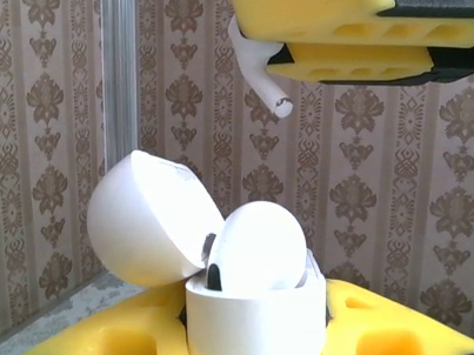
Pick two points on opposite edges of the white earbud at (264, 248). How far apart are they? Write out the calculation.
True size ≈ 1.4 cm
Edge pixels: (212, 248), (306, 248)
Apparent size = 306 − 212 = 94 px
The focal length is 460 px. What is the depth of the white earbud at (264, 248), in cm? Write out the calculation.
Distance from the camera = focal length × true size / apparent size = 460 × 1.4 / 94 = 6.9 cm
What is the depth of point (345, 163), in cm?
67.0
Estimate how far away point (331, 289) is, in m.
0.082
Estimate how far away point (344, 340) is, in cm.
6.6
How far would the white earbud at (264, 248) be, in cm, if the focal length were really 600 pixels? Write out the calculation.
Distance from the camera = focal length × true size / apparent size = 600 × 1.4 / 94 = 8.9 cm
